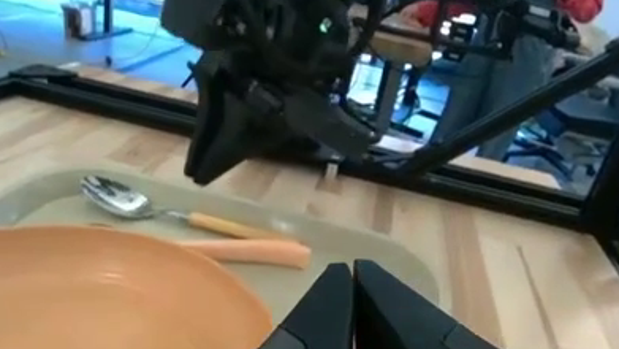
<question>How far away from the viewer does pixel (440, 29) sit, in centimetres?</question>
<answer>around 184.1 centimetres</answer>
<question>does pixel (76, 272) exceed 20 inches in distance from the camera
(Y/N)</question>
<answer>N</answer>
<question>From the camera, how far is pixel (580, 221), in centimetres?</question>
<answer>around 58.2 centimetres</answer>
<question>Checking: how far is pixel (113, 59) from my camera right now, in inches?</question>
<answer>around 141.3 inches</answer>
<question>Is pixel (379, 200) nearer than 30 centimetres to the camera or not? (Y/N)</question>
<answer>N</answer>
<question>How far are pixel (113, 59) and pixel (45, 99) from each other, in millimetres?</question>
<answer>around 3211 millimetres</answer>
